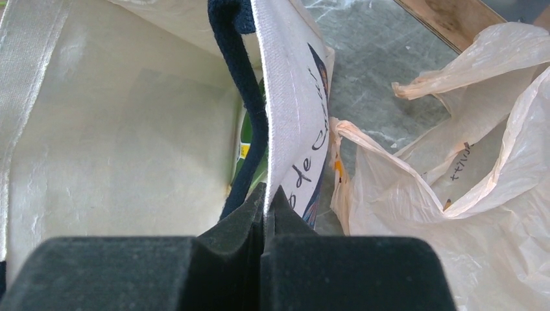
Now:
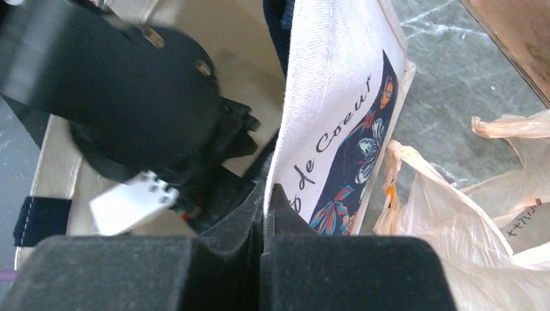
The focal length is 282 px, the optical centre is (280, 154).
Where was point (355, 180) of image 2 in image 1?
hidden
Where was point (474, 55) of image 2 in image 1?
[384, 20]
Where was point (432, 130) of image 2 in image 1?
[362, 100]
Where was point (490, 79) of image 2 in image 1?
[404, 40]
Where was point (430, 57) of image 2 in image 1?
[345, 31]
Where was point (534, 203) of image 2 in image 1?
[464, 147]
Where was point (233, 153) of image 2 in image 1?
moved
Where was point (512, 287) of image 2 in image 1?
[455, 228]
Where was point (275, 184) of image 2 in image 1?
moved
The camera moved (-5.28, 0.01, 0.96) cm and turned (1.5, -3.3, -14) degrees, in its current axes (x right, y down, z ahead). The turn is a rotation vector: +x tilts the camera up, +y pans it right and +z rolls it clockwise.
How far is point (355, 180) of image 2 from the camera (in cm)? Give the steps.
In image 1: hidden, so can't triangulate
Depth ≈ 21.3 cm
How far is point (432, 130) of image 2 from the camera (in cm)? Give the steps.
In image 1: (362, 100)
Lens distortion: small
Without the rotation = (362, 100) rotated by (-1.5, 3.3, 14) degrees = (389, 130)
Shift in x = 389 - 432 = -43 px
Pixels from centre = 389 - 280 = 109 px
Depth = (focal length · move right - pixels from centre · move ahead) / shift = (282 · (-5.28) - 109 · 0.96) / (-43) = (-1488.96 - 104.64) / (-43) = -1593.6 / (-43) = 37.1 cm
